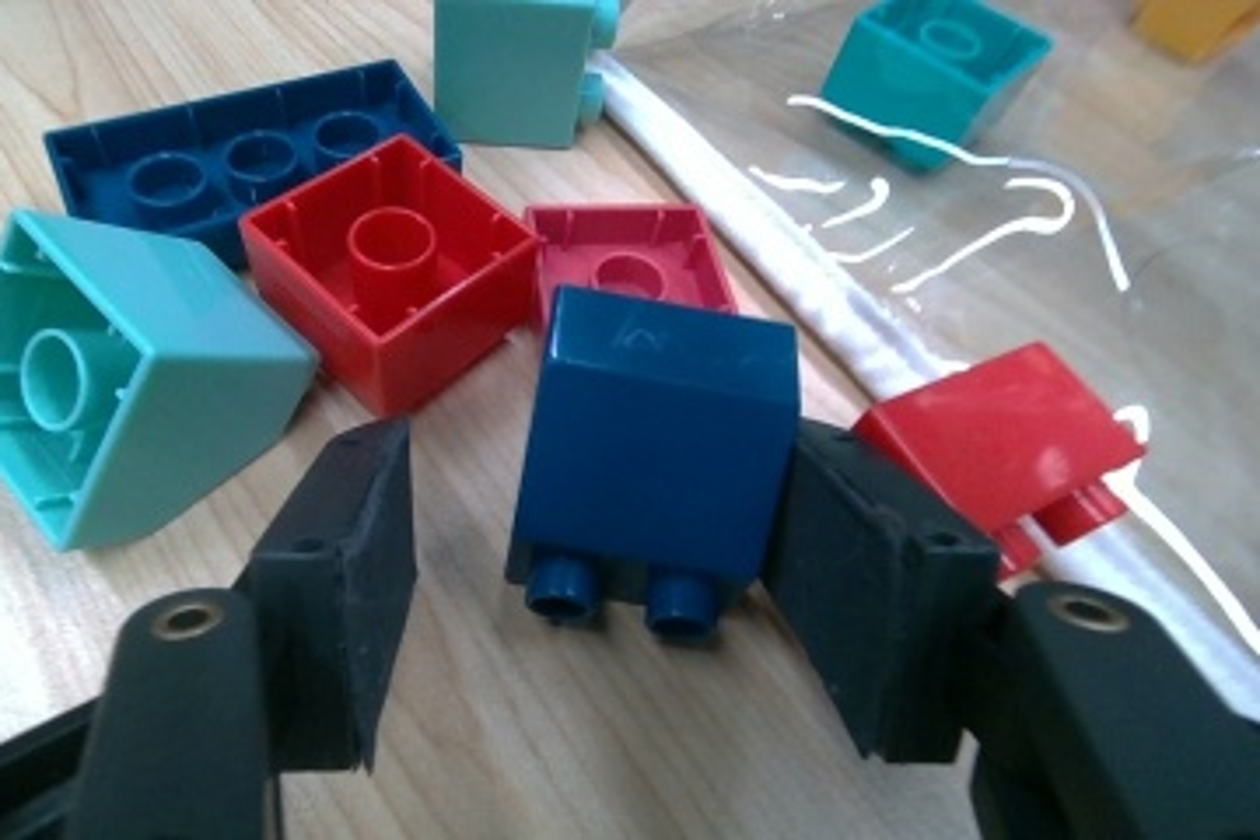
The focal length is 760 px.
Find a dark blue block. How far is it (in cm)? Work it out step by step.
Location: (656, 449)
Edge pixels: (526, 444), (780, 491)
Span in pixels = sqrt((780 - 526)^2 + (491 - 444)^2) = 258 px
Physical span: about 2.9 cm
Distance from the camera = focal length * physical span / span in pixels = 760 * 2.9 / 258 = 8.5 cm
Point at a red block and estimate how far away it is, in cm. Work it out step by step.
Location: (390, 264)
Edge pixels: (327, 177), (474, 360)
Span in pixels = sqrt((474 - 327)^2 + (360 - 177)^2) = 235 px
Physical span: about 3.6 cm
Distance from the camera = focal length * physical span / span in pixels = 760 * 3.6 / 235 = 11.6 cm
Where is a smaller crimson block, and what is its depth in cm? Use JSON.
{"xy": [631, 264], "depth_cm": 12.7}
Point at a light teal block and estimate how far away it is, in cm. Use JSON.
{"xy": [117, 376], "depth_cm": 9.7}
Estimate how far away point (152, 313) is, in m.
0.093
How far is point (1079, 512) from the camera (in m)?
0.089
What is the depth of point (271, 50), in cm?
16.9
